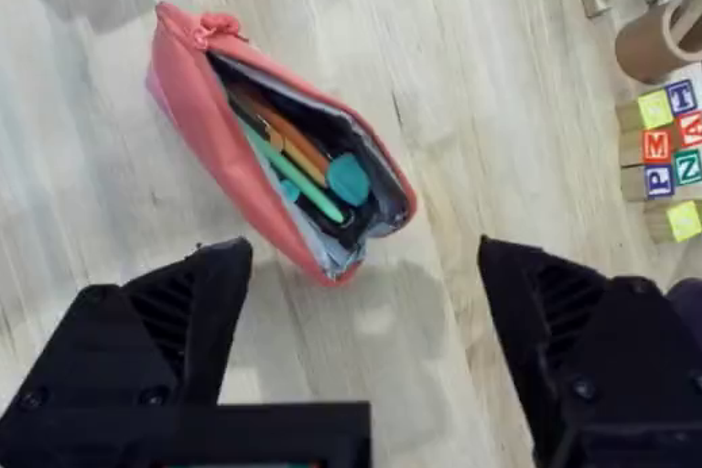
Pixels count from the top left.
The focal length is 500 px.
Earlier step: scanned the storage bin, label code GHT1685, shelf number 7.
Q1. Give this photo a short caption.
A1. Open pencil case below a robot gripper

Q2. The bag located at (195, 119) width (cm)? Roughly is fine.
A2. 9

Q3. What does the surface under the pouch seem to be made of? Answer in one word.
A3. Wood

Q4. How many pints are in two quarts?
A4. Four pints

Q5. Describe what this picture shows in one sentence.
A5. An open pinkish-red pouch holding pens and other small items lies on a pale wooden surface between two black gripper fingers, with some letter blocks off to the right.

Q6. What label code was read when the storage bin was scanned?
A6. GHT1685

